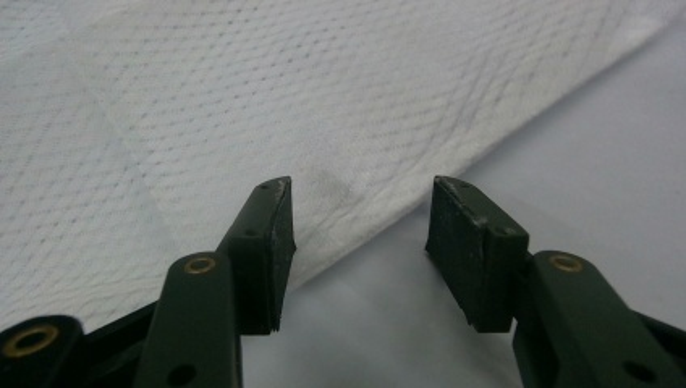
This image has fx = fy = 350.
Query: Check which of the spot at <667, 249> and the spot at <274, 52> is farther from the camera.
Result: the spot at <274, 52>
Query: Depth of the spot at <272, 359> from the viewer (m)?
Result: approx. 0.104 m
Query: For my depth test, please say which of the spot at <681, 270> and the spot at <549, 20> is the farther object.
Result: the spot at <549, 20>
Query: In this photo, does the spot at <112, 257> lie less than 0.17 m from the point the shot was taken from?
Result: yes
